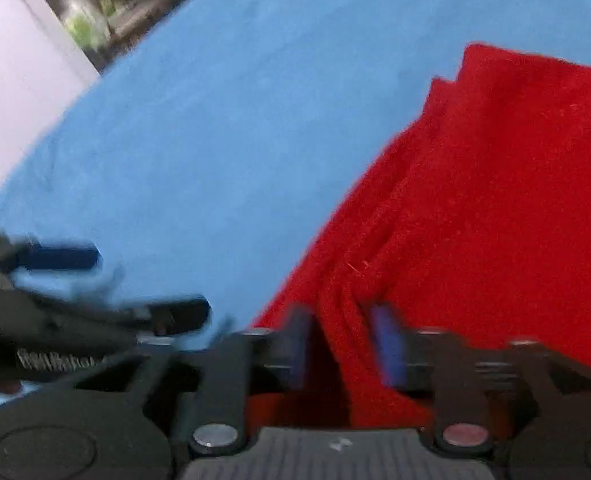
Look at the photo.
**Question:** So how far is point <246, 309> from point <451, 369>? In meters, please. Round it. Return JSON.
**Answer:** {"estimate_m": 0.16}

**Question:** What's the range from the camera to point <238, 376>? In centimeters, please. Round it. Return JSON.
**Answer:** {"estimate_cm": 8}

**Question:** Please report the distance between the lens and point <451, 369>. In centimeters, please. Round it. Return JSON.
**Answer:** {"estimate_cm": 8}

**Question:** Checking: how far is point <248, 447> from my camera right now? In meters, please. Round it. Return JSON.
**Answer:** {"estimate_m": 0.06}

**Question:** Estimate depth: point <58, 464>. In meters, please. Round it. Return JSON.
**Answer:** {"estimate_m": 0.05}

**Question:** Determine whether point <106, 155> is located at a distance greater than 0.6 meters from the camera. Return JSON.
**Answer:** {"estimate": false}

